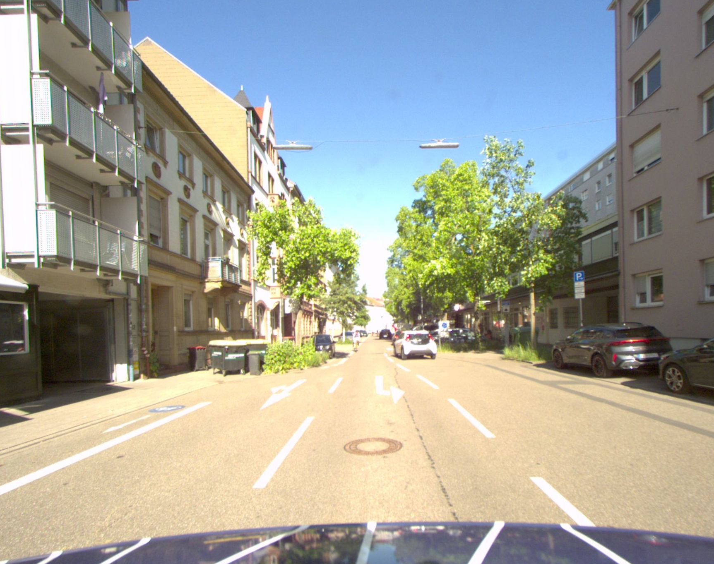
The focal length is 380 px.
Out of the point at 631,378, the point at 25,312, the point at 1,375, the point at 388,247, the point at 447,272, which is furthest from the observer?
the point at 388,247

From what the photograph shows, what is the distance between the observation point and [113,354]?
490 inches

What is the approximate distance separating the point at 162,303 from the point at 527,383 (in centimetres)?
1390

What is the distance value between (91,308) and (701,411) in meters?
16.6

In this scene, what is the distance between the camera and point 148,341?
1359 cm

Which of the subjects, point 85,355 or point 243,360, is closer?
point 85,355

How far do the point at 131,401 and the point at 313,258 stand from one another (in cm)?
921

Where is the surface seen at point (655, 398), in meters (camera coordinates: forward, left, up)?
(8.17, -6.94, -2.70)

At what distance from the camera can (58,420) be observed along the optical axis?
784 cm

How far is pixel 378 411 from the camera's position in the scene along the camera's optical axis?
7322mm

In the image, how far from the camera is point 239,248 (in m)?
24.1

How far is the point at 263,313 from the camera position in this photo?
28.6 metres

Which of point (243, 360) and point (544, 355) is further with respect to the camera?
point (544, 355)

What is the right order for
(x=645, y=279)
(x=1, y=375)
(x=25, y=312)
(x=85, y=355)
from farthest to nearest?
(x=645, y=279) → (x=85, y=355) → (x=25, y=312) → (x=1, y=375)

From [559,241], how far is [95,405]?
1883 cm

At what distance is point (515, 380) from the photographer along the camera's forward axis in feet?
37.4

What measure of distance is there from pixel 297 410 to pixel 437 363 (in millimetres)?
10891

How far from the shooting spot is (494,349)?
78.8 ft

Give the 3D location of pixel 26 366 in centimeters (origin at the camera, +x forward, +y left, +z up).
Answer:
(898, 772, -201)

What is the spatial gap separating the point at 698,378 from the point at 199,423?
400 inches

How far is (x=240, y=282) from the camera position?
20.6 metres

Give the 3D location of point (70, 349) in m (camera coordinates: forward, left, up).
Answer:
(12.53, 9.31, -2.27)
